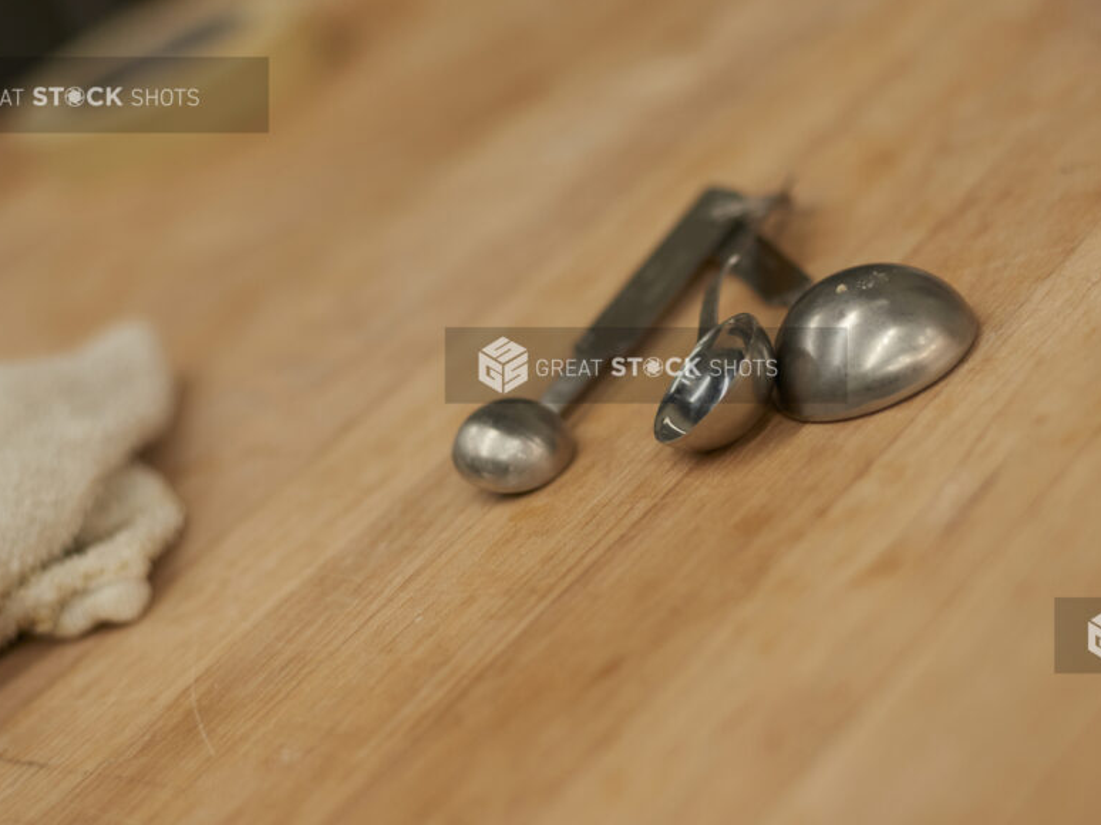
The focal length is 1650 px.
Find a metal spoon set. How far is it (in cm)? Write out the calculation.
Position in the image: (738, 356)
Edge pixels: (461, 427), (953, 289)
Size in pixels = sqrt((953 - 461)^2 + (427 - 289)^2) = 511 px
True size: about 10.3 cm
Distance from the camera = focal length * true size / size in pixels = 1650 * 10.3 / 511 = 33.3 cm
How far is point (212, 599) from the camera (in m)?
0.36
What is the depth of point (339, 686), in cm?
32.3
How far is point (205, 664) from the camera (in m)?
0.34
